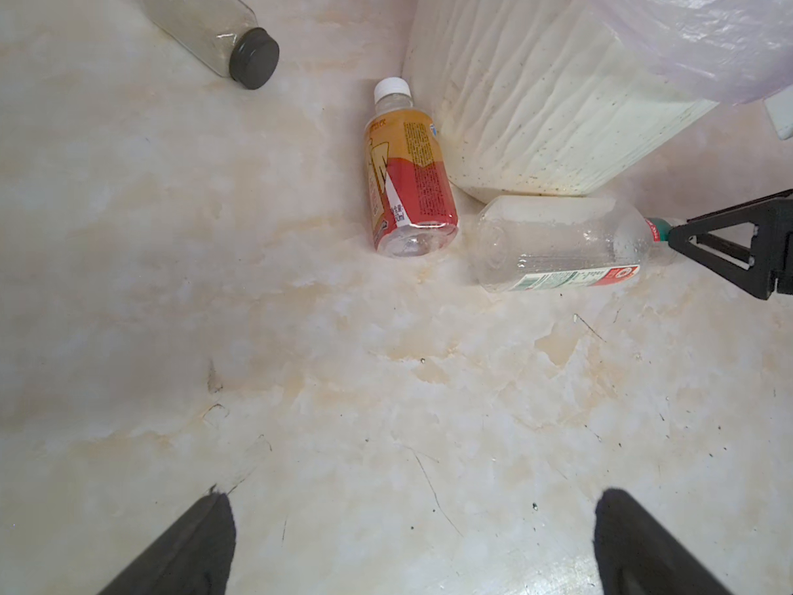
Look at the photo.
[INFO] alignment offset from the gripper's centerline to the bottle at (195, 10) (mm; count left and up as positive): [158, 104]
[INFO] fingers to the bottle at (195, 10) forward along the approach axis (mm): 312
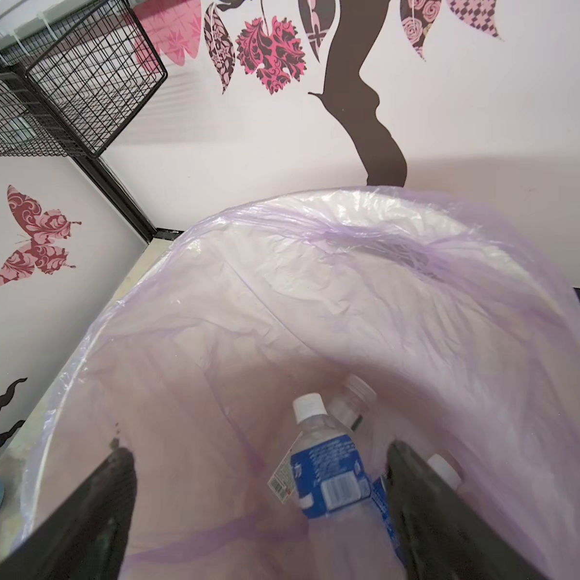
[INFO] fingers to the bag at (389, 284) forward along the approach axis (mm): 155
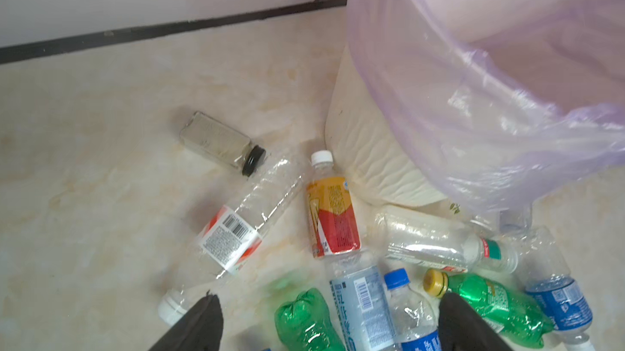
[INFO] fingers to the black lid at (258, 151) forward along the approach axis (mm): 282
